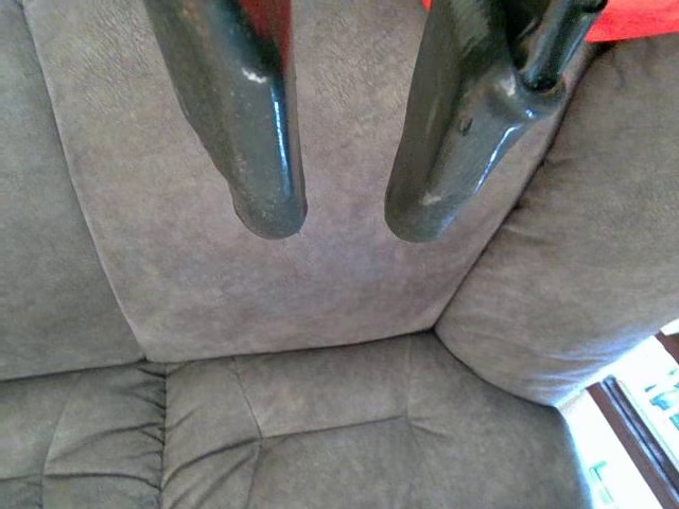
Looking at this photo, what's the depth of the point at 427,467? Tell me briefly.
0.615m, roughly.
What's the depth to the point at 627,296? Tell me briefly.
0.475m, roughly.
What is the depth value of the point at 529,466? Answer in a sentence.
The depth is 0.635m.
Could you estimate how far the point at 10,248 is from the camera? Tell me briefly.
Close to 0.405m.
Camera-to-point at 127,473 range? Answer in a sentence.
It's 0.585m away.
